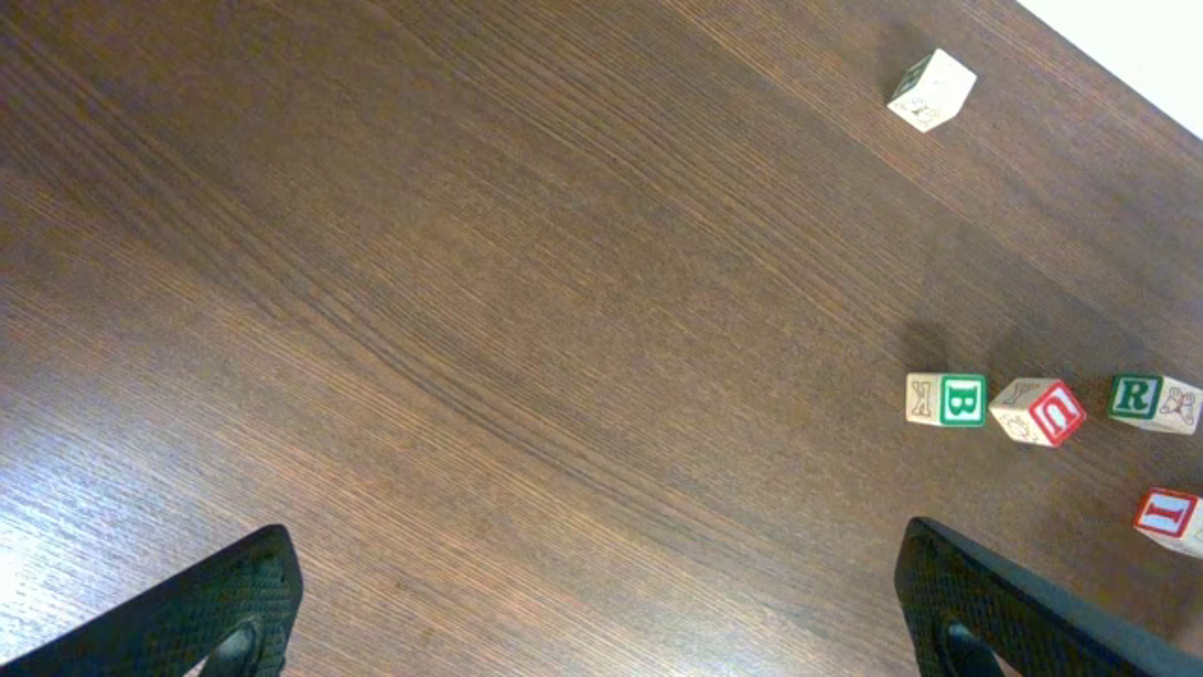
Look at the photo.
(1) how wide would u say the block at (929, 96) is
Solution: 3.8 cm
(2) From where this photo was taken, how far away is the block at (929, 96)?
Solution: 35.8 cm
